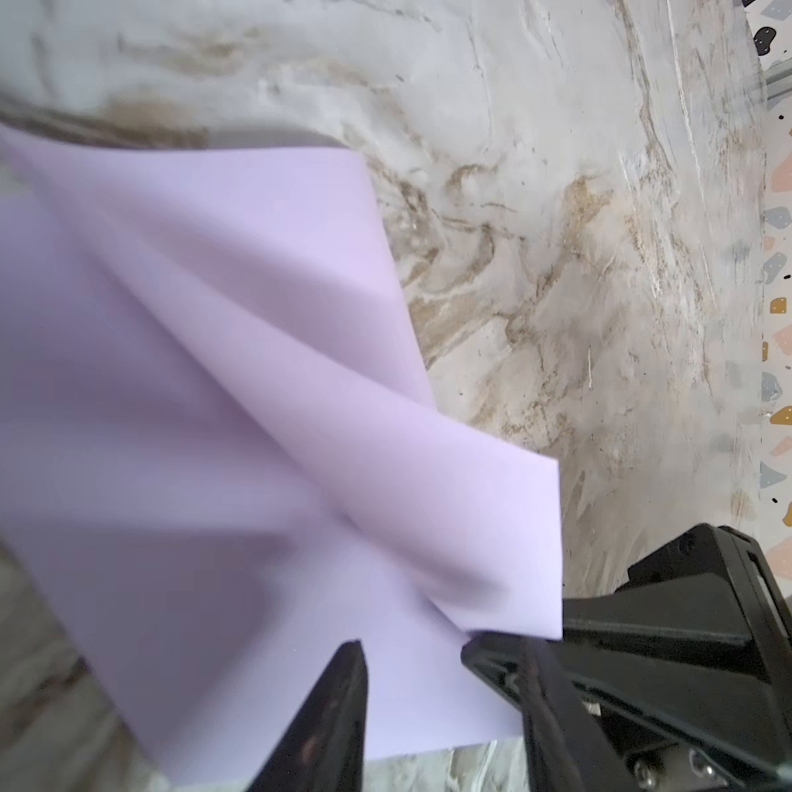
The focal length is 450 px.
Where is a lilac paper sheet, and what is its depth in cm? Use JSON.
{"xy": [144, 331], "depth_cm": 8.5}
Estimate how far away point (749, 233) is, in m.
0.507
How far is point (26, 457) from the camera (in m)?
0.074
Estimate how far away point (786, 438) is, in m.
0.616
